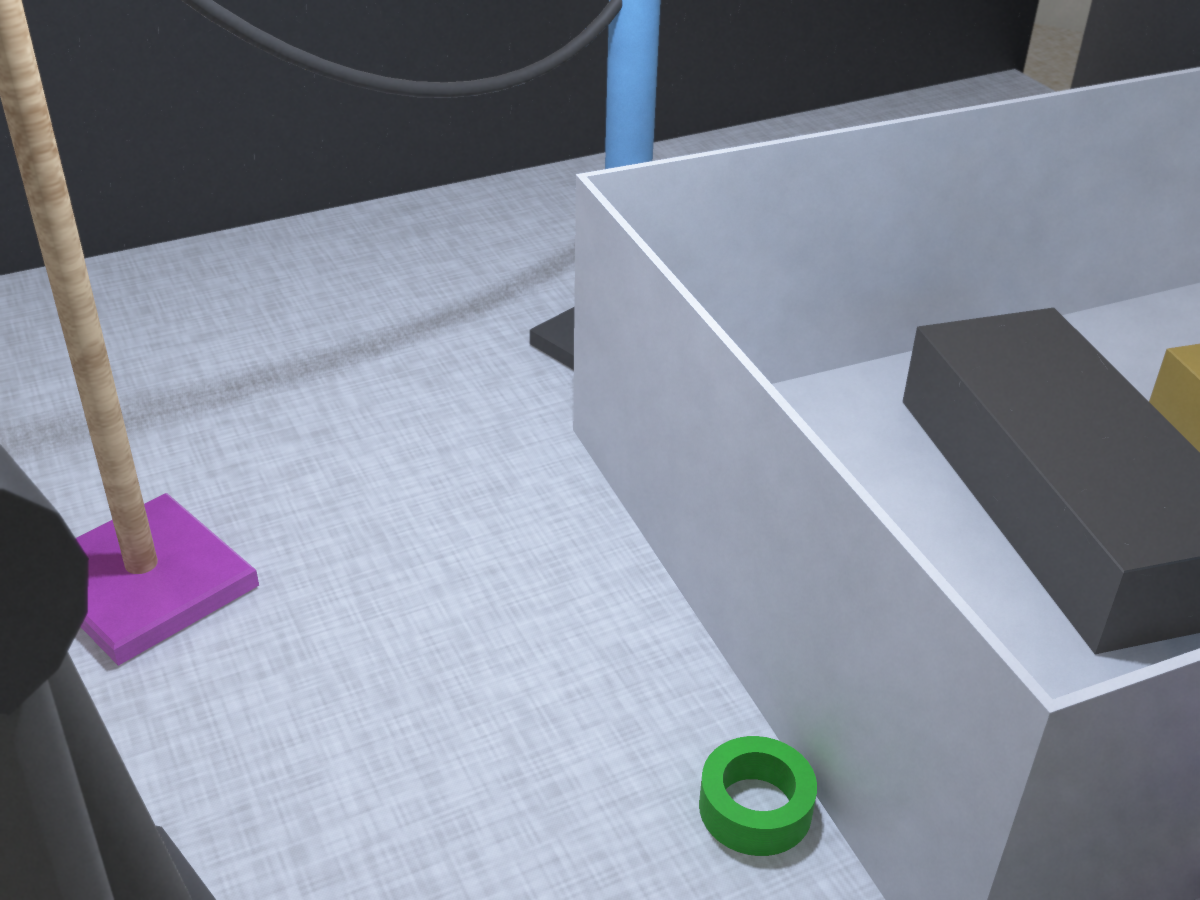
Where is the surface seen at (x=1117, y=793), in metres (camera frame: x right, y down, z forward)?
(0.184, 0.122, 0.484)

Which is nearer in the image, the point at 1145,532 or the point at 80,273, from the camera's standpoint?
the point at 80,273

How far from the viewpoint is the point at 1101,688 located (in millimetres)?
438

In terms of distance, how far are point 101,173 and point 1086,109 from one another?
0.654 m

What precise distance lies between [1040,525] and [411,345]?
0.413 m

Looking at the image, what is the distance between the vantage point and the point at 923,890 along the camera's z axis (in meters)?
0.536

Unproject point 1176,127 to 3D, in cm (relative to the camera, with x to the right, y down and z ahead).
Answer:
(37.0, -20.7, 87.0)

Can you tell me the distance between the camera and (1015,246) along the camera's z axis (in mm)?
875

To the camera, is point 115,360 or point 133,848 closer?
point 133,848

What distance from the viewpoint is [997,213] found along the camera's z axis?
85.2 cm

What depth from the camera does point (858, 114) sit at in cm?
119.5

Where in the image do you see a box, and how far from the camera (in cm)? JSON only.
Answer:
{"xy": [1068, 470], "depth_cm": 70.5}

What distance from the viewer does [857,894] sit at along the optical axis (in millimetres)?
572

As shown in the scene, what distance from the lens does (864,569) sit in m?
0.522

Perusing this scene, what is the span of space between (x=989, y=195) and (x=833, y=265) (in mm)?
111

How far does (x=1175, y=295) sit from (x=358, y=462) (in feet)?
1.911

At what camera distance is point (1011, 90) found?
124.3 centimetres

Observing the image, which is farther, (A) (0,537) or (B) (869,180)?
(B) (869,180)
